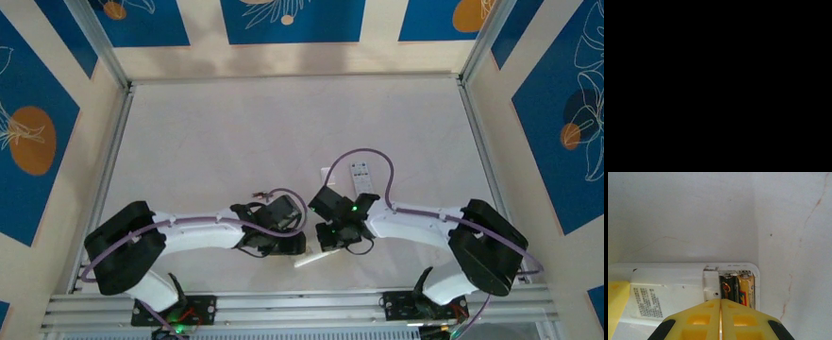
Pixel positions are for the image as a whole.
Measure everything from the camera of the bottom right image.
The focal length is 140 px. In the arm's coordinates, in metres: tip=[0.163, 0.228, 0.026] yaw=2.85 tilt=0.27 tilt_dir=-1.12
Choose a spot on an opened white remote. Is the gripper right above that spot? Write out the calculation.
Opened white remote: pixel (668, 281)
Spot straight below the gripper: (724, 294)
Error right in the picture ≈ -0.036 m
Error up in the picture ≈ 0.016 m
Picture right, in the arm's axes = (cos(yaw), sin(yaw)) = (cos(2.85), sin(2.85)) = (-0.958, 0.287)
Picture up, in the arm's axes = (-sin(yaw), cos(yaw)) = (-0.287, -0.958)
Move = error right · picture right + error up · picture up = -0.036 · (-0.958, 0.287) + 0.016 · (-0.287, -0.958) = (0.030, -0.026) m
New position = tip + move = (0.163, 0.228) + (0.030, -0.026) = (0.193, 0.202) m
Distance to move = √(0.030² + (-0.026)²) = 0.040 m
Lined up (within 0.02 m)? 0.040 ≥ 0.02, so no
